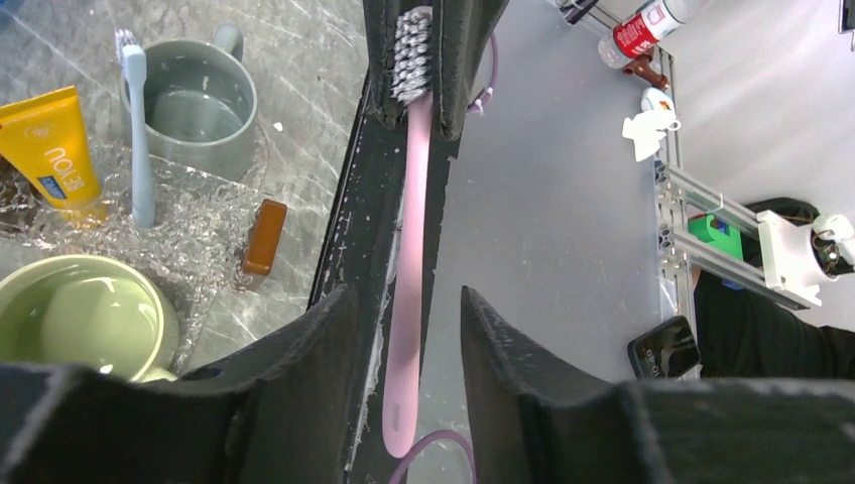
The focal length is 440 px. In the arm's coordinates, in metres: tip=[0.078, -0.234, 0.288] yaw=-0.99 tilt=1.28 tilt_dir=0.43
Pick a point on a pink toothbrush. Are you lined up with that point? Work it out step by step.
Pink toothbrush: pixel (410, 80)
Where the gripper would land, going straight down: (276, 360)
Error right in the image ≈ -0.026 m (measured in the arm's xy plane; from this camera angle, the point appears right of the landing spot)
Error up in the image ≈ 0.039 m
Image right, in the arm's axes = (cos(yaw), sin(yaw)) = (cos(-0.99), sin(-0.99)) = (0.549, -0.836)
Image up, in the arm's axes = (-sin(yaw), cos(yaw)) = (0.836, 0.549)
Move = error right × image right + error up × image up = -0.026 × (0.549, -0.836) + 0.039 × (0.836, 0.549) = (0.018, 0.043) m
Goal = tip + move = (0.078, -0.234) + (0.018, 0.043) = (0.096, -0.191) m
Distance to move = √(0.018² + 0.043²) = 0.047 m
Lined up (within 0.02 m)? 0.047 ≥ 0.02, so no
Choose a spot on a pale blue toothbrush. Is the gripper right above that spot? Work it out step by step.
Pale blue toothbrush: pixel (129, 50)
Where the gripper would land, going straight down: (276, 360)
Error right in the image ≈ -0.117 m
Error up in the image ≈ 0.125 m
Image right, in the arm's axes = (cos(yaw), sin(yaw)) = (cos(-0.99), sin(-0.99)) = (0.549, -0.836)
Image up, in the arm's axes = (-sin(yaw), cos(yaw)) = (0.836, 0.549)
Move = error right × image right + error up × image up = -0.117 × (0.549, -0.836) + 0.125 × (0.836, 0.549) = (0.040, 0.166) m
Goal = tip + move = (0.078, -0.234) + (0.040, 0.166) = (0.118, -0.068) m
Distance to move = √(0.040² + 0.166²) = 0.171 m
Lined up (within 0.02 m)? 0.171 ≥ 0.02, so no
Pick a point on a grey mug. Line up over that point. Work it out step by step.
Grey mug: pixel (200, 95)
Where the gripper would land, going straight down: (276, 360)
Error right in the image ≈ -0.102 m
Error up in the image ≈ 0.231 m
Image right, in the arm's axes = (cos(yaw), sin(yaw)) = (cos(-0.99), sin(-0.99)) = (0.549, -0.836)
Image up, in the arm's axes = (-sin(yaw), cos(yaw)) = (0.836, 0.549)
Move = error right × image right + error up × image up = -0.102 × (0.549, -0.836) + 0.231 × (0.836, 0.549) = (0.137, 0.212) m
Goal = tip + move = (0.078, -0.234) + (0.137, 0.212) = (0.215, -0.022) m
Distance to move = √(0.137² + 0.212²) = 0.252 m
Already lined up (within 0.02 m)? 0.252 ≥ 0.02, so no
